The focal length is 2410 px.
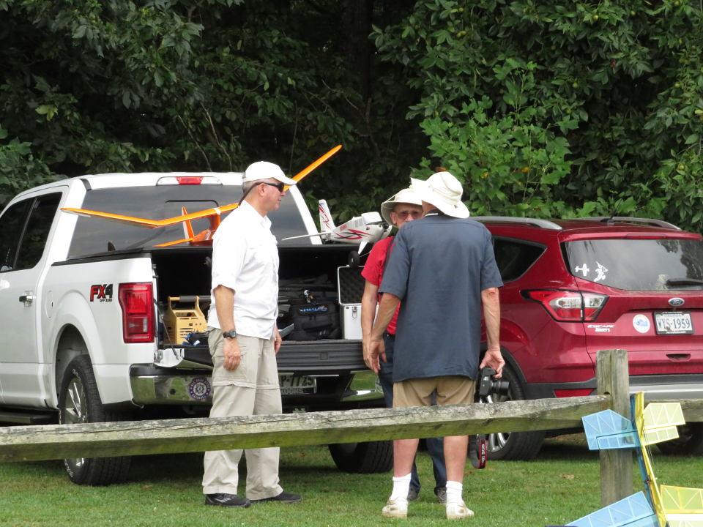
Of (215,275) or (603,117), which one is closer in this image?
(215,275)

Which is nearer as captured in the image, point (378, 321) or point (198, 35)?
point (378, 321)

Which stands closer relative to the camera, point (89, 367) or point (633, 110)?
point (89, 367)

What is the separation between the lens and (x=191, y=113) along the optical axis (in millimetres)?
28266

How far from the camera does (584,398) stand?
33.2 ft

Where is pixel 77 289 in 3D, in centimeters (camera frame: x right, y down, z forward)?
(-169, 16, 1482)

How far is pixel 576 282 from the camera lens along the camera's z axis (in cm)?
1614

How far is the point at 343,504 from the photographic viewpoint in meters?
13.6

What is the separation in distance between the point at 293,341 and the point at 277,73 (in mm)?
15971

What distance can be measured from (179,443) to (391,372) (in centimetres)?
477

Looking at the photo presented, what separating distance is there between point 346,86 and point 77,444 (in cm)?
2379

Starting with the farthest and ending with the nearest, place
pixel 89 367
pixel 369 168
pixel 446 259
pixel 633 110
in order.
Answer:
pixel 369 168
pixel 633 110
pixel 89 367
pixel 446 259

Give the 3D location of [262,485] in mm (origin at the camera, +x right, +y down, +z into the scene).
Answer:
(-497, 1243, 13461)

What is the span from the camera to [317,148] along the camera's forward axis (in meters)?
31.8

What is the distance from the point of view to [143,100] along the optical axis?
25516 millimetres

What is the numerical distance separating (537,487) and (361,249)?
1827 millimetres

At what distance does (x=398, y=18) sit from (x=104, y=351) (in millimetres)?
17858

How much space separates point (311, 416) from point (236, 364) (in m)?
3.42

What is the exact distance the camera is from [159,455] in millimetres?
18703

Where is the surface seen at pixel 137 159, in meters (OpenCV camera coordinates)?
(-2.32, -1.13, 26.12)

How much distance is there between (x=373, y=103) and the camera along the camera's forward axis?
31969 millimetres

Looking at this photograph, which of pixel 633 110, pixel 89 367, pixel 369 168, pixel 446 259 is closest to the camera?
pixel 446 259

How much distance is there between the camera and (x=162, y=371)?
13.5 m
